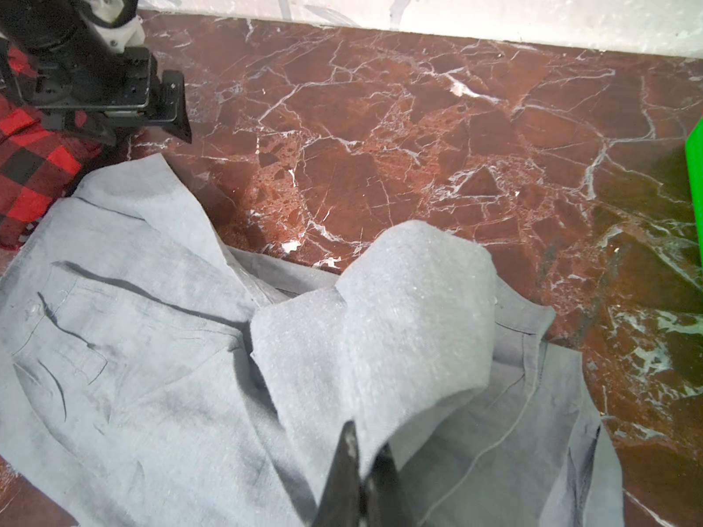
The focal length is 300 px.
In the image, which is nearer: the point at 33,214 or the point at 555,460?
the point at 555,460

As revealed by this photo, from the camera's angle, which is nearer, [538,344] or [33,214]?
[538,344]

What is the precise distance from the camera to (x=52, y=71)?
255 millimetres

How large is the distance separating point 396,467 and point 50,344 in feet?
1.353

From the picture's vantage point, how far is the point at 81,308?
12.91 inches

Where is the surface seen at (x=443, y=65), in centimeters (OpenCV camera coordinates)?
(12.9, -25.9, 41.3)

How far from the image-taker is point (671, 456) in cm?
21.2

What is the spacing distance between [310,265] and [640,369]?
11.91 inches

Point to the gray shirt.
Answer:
[129, 343]

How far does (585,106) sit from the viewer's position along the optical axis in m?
0.348

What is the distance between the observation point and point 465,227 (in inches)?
12.20

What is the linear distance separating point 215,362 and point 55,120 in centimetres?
28.6

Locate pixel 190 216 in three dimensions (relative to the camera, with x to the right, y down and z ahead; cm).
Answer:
(-17.6, -4.8, 33.1)

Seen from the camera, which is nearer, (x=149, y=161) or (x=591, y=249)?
(x=591, y=249)

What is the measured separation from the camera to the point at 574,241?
0.939 feet

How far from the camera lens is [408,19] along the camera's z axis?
18.69 inches

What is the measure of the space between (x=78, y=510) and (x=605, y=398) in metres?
0.450

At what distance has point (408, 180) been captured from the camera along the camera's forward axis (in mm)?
346
